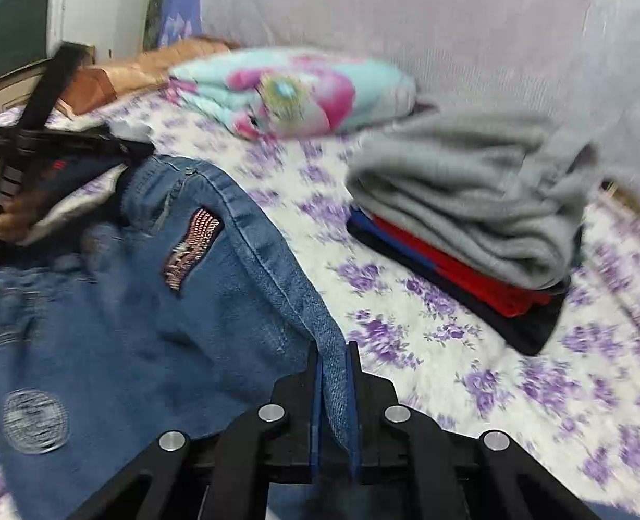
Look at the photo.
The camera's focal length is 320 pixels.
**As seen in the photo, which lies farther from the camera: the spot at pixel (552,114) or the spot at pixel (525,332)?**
the spot at pixel (552,114)

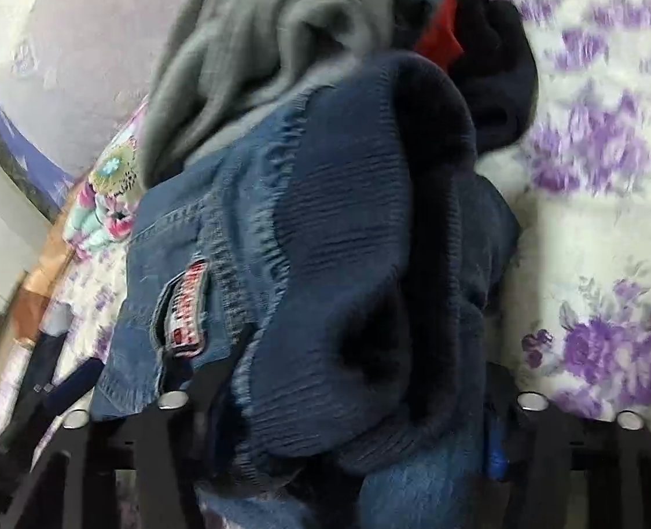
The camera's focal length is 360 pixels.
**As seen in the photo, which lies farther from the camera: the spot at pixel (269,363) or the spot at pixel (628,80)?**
the spot at pixel (628,80)

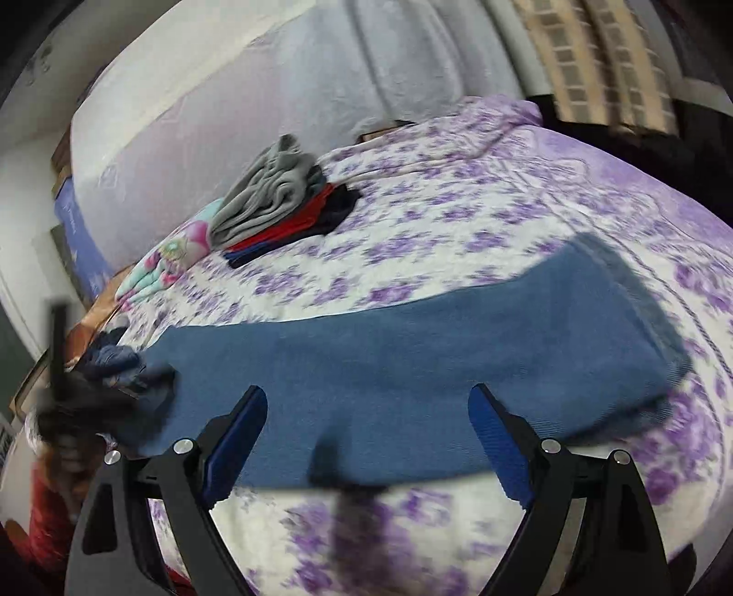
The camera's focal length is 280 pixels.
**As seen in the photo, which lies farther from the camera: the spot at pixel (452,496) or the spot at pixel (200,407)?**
the spot at pixel (200,407)

